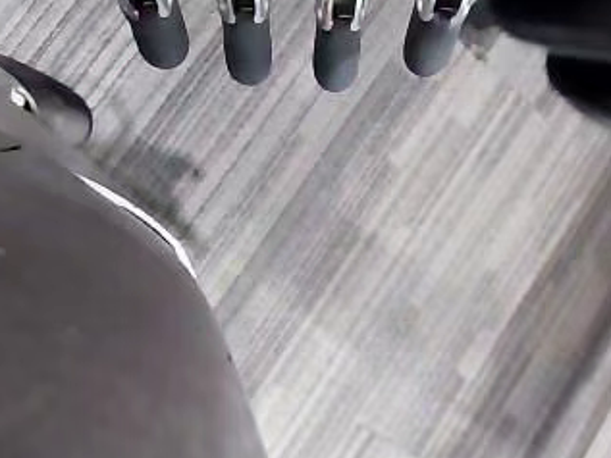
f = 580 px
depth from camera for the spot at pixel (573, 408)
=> 82.3 cm
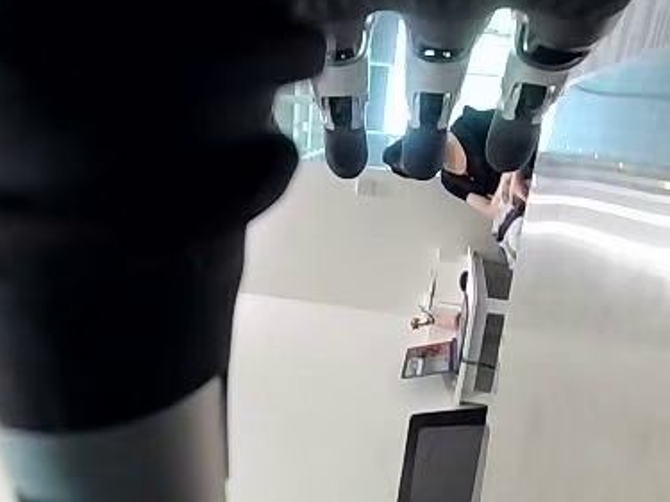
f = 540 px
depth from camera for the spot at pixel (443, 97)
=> 15.7 cm
